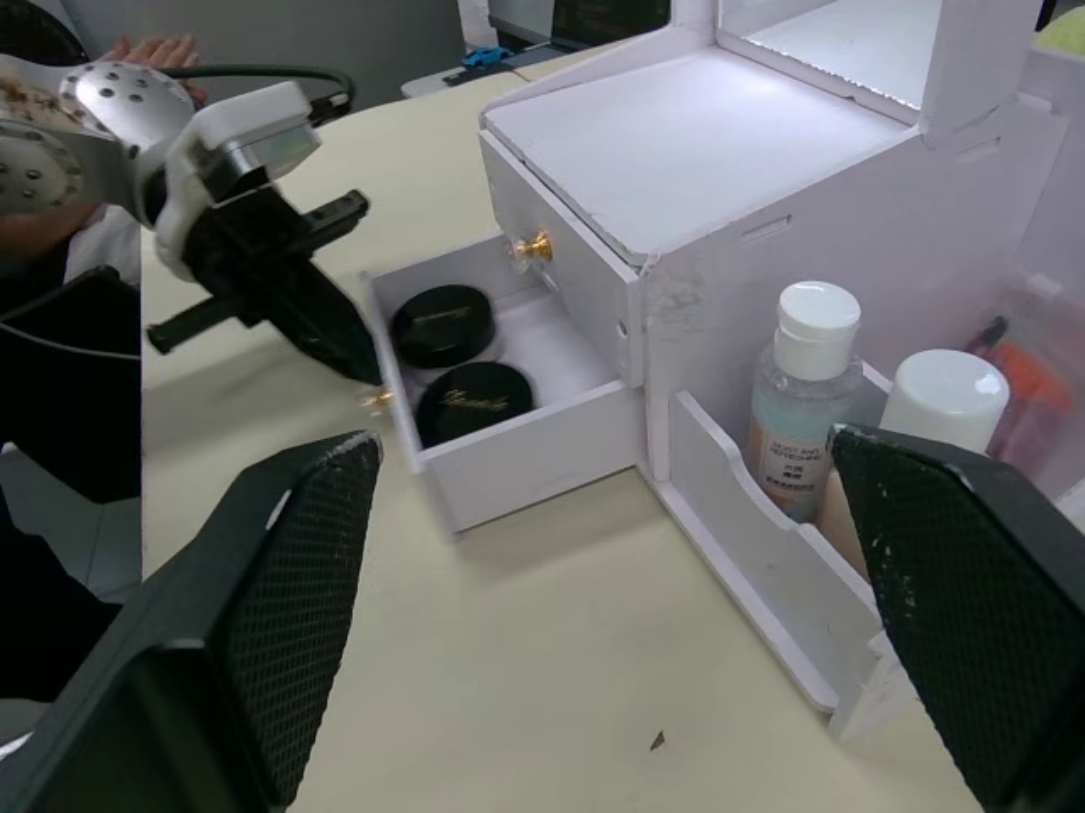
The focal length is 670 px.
front-most of the gold knob at (x=536, y=246), the compact at (x=446, y=329) = the gold knob
width of the compact at (x=446, y=329) in scene = 50 mm
